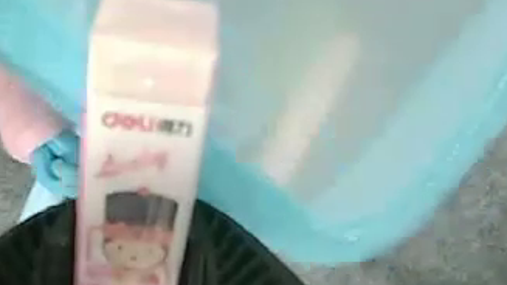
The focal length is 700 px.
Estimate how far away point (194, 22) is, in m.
0.104
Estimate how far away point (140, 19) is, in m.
0.103
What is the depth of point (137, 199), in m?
0.113
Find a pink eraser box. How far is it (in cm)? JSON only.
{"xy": [138, 191], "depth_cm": 11.2}
